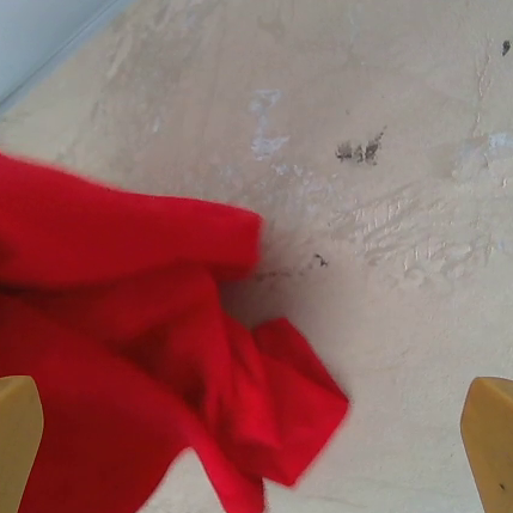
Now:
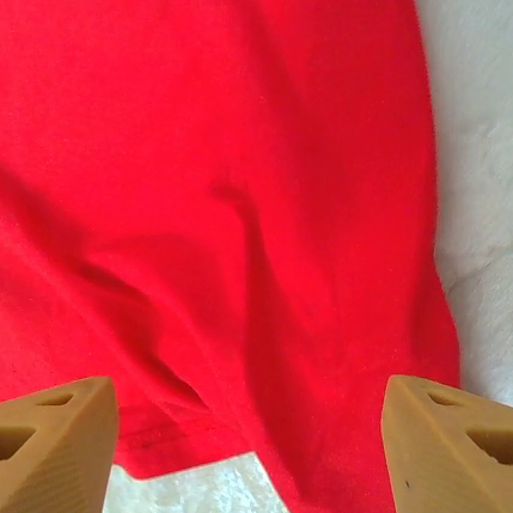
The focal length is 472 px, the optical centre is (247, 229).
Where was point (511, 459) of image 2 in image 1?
on the gripper
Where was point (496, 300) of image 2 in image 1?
out of view
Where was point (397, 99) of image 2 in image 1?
out of view
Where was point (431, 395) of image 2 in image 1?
on the gripper
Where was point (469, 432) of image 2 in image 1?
on the gripper
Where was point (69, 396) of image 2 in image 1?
on the gripper
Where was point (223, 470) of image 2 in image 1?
out of view
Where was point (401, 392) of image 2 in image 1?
on the gripper
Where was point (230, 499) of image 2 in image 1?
out of view
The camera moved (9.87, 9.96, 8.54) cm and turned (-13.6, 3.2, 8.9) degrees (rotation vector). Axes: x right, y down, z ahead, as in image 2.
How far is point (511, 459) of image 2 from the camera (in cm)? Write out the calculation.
Match in image 1: it moves with the camera, so can't triangulate
Depth ≈ 6.9 cm
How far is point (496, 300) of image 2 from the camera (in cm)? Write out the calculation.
Match in image 1: out of view, so can't triangulate
Depth ≈ 14.5 cm
